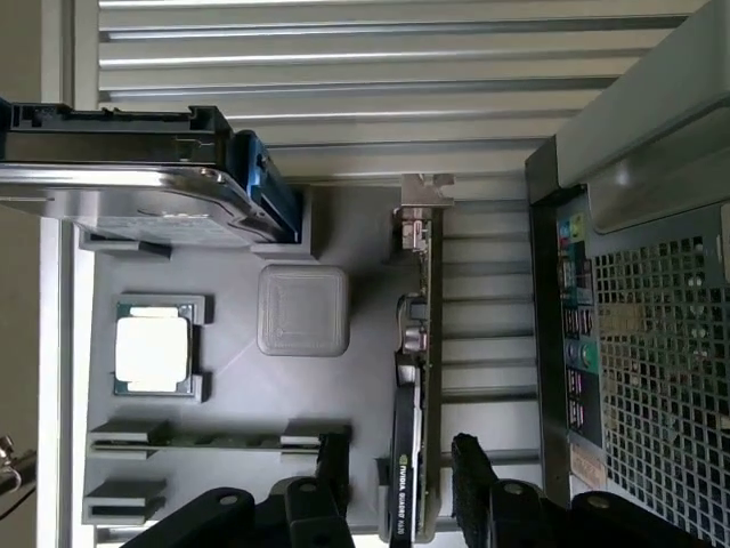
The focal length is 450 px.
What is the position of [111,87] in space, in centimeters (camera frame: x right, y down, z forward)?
(-16.8, -12.8, 29.6)

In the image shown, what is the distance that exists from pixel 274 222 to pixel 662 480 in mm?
199

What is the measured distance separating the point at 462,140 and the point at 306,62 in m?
0.116

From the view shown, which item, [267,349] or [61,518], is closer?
[267,349]

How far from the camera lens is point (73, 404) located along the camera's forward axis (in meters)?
0.286

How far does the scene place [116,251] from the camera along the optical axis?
0.826ft

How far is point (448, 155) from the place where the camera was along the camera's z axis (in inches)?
11.48

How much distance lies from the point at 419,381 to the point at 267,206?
10.2 centimetres

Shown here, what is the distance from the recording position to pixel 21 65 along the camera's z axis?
12.59 inches

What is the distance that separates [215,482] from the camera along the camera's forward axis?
27.2 centimetres

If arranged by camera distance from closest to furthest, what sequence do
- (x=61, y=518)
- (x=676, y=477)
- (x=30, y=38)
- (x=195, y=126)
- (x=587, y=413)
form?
(x=195, y=126)
(x=676, y=477)
(x=587, y=413)
(x=61, y=518)
(x=30, y=38)

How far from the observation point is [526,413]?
28.2cm

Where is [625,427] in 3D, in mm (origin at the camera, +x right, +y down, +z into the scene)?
(121, 69, 206)

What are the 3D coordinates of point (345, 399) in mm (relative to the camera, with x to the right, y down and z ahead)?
(-12, 74, 279)

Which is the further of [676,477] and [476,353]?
[476,353]

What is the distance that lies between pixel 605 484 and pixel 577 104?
9.05 inches

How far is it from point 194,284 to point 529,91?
0.821 feet

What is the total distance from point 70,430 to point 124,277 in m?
0.105

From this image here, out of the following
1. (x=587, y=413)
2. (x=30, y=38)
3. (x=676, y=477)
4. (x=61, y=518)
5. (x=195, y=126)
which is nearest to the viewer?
(x=195, y=126)

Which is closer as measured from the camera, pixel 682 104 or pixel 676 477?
pixel 682 104

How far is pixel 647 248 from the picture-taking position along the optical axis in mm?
186

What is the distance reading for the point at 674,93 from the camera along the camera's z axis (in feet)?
0.480

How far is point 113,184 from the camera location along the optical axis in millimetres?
139
